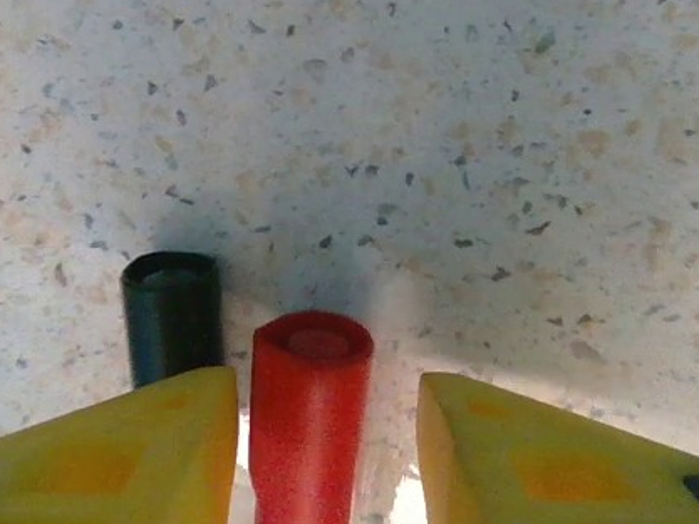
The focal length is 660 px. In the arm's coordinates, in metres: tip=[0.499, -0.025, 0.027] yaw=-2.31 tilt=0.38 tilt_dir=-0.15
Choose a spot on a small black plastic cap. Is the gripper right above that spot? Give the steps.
Small black plastic cap: at (171, 313)
Going straight down, the gripper lands at: (325, 405)
Gap right in the picture ≈ -0.024 m
Gap up in the picture ≈ 0.012 m
Picture right, in the arm's axes = (cos(yaw), sin(yaw)) = (cos(-2.31), sin(-2.31)) = (-0.674, -0.739)
Picture up, in the arm's axes = (-sin(yaw), cos(yaw)) = (0.739, -0.674)
Move = gap right × picture right + gap up × picture up = -0.024 × (-0.674, -0.739) + 0.012 × (0.739, -0.674) = (0.025, 0.010) m
Goal = tip + move = (0.499, -0.025) + (0.025, 0.010) = (0.524, -0.015) m
Distance to move = √(0.025² + 0.010²) = 0.027 m
Lined up (within 0.02 m)? 0.027 ≥ 0.02, so no
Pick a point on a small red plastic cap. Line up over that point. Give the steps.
Small red plastic cap: at (310, 437)
Going straight down, the gripper lands at: (325, 405)
Gap right in the picture ≈ -0.001 m
Gap up in the picture ≈ -0.001 m
Picture right, in the arm's axes = (cos(yaw), sin(yaw)) = (cos(-2.31), sin(-2.31)) = (-0.674, -0.739)
Picture up, in the arm's axes = (-sin(yaw), cos(yaw)) = (0.739, -0.674)
Move = gap right × picture right + gap up × picture up = -0.001 × (-0.674, -0.739) + (-0.001) × (0.739, -0.674) = (0.000, 0.001) m
Goal = tip + move = (0.499, -0.025) + (0.000, 0.001) = (0.499, -0.024) m
Distance to move = √(0.000² + 0.001²) = 0.001 m
Lined up before moving (within 0.02 m)? 0.001 < 0.02, so yes
